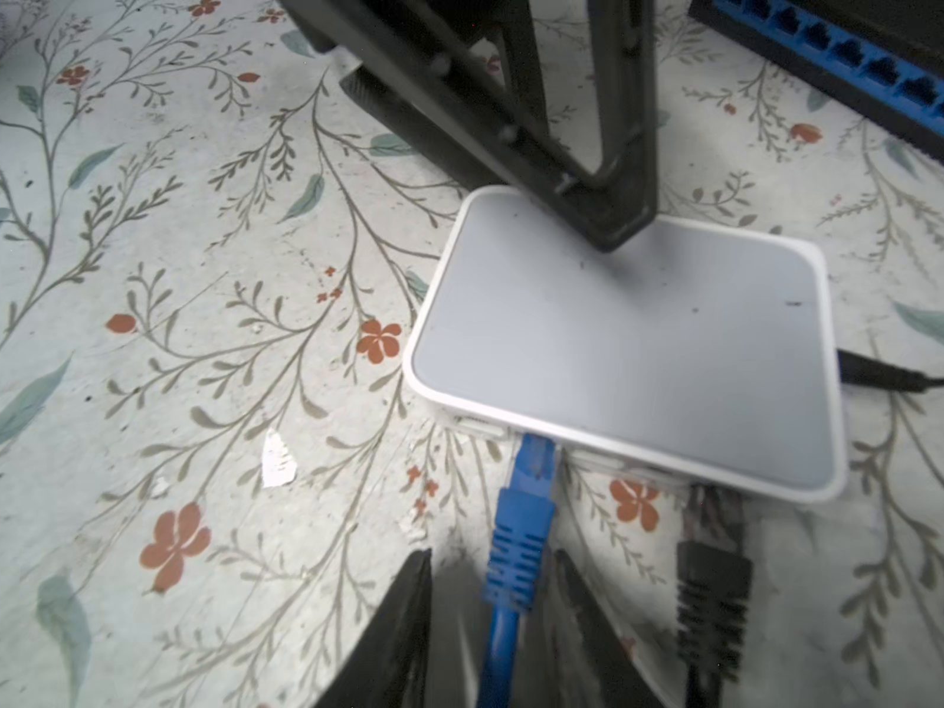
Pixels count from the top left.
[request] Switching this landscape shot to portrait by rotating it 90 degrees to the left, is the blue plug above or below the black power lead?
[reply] below
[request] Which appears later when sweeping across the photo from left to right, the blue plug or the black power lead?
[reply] the black power lead
